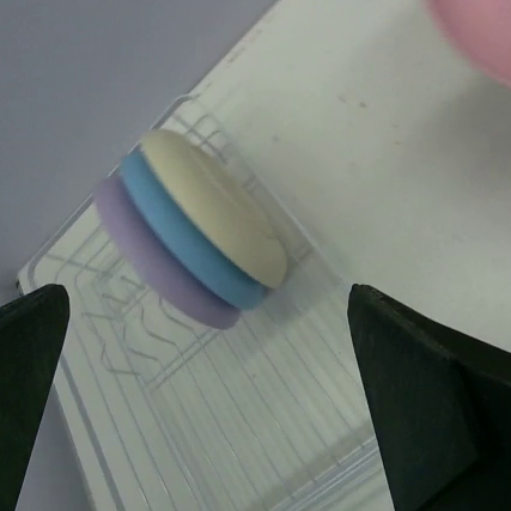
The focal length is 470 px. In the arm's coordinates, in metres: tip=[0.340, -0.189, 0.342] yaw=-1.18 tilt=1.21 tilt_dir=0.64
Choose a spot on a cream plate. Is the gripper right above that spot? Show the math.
Cream plate: at (217, 205)
Going straight down, the gripper lands at: (424, 337)
Error right in the picture ~ -0.115 m
Error up in the picture ~ 0.101 m
Picture right, in the arm's axes = (cos(yaw), sin(yaw)) = (cos(-1.18), sin(-1.18)) = (0.381, -0.925)
Picture up, in the arm's axes = (-sin(yaw), cos(yaw)) = (0.925, 0.381)
Move = error right * picture right + error up * picture up = -0.115 * (0.381, -0.925) + 0.101 * (0.925, 0.381) = (0.050, 0.145) m
New position = tip + move = (0.340, -0.189) + (0.050, 0.145) = (0.390, -0.044) m
Distance to move = sqrt(0.050**2 + 0.145**2) = 0.153 m
Lined up (within 0.02 m)? 0.153 >= 0.02, so no
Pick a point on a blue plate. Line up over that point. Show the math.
Blue plate: at (171, 226)
Going straight down, the gripper lands at: (424, 337)
Error right in the picture ~ -0.145 m
Error up in the picture ~ 0.082 m
Picture right, in the arm's axes = (cos(yaw), sin(yaw)) = (cos(-1.18), sin(-1.18)) = (0.381, -0.925)
Picture up, in the arm's axes = (-sin(yaw), cos(yaw)) = (0.925, 0.381)
Move = error right * picture right + error up * picture up = -0.145 * (0.381, -0.925) + 0.082 * (0.925, 0.381) = (0.021, 0.165) m
New position = tip + move = (0.340, -0.189) + (0.021, 0.165) = (0.361, -0.024) m
Distance to move = sqrt(0.021**2 + 0.165**2) = 0.166 m
Already lined up (within 0.02 m)? 0.166 >= 0.02, so no
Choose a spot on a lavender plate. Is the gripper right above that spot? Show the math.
Lavender plate: at (151, 259)
Going straight down, the gripper lands at: (424, 337)
Error right in the picture ~ -0.169 m
Error up in the picture ~ 0.060 m
Picture right, in the arm's axes = (cos(yaw), sin(yaw)) = (cos(-1.18), sin(-1.18)) = (0.381, -0.925)
Picture up, in the arm's axes = (-sin(yaw), cos(yaw)) = (0.925, 0.381)
Move = error right * picture right + error up * picture up = -0.169 * (0.381, -0.925) + 0.060 * (0.925, 0.381) = (-0.009, 0.179) m
New position = tip + move = (0.340, -0.189) + (-0.009, 0.179) = (0.331, -0.010) m
Distance to move = sqrt((-0.009)**2 + 0.179**2) = 0.179 m
Lined up (within 0.02 m)? 0.179 >= 0.02, so no
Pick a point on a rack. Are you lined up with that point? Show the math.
Rack: at (238, 424)
Going straight down, the gripper lands at: (424, 337)
Error right in the picture ~ -0.198 m
Error up in the picture ~ -0.088 m
Picture right, in the arm's axes = (cos(yaw), sin(yaw)) = (cos(-1.18), sin(-1.18)) = (0.381, -0.925)
Picture up, in the arm's axes = (-sin(yaw), cos(yaw)) = (0.925, 0.381)
Move = error right * picture right + error up * picture up = -0.198 * (0.381, -0.925) + (-0.088) * (0.925, 0.381) = (-0.157, 0.150) m
New position = tip + move = (0.340, -0.189) + (-0.157, 0.150) = (0.183, -0.039) m
Distance to move = sqrt((-0.157)**2 + 0.150**2) = 0.217 m
Lined up (within 0.02 m)? 0.217 >= 0.02, so no
